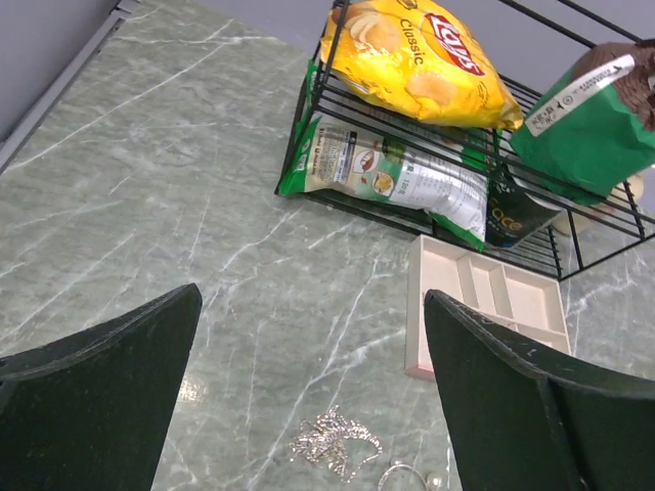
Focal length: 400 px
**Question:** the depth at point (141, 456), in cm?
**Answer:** 10.5 cm.

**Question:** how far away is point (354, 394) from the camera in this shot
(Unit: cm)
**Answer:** 40.6 cm.

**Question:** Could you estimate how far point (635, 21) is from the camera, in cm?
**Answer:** 50.6 cm.

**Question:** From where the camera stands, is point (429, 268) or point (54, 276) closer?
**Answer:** Point (54, 276).

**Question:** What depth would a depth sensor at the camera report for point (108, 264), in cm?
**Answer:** 37.8 cm.

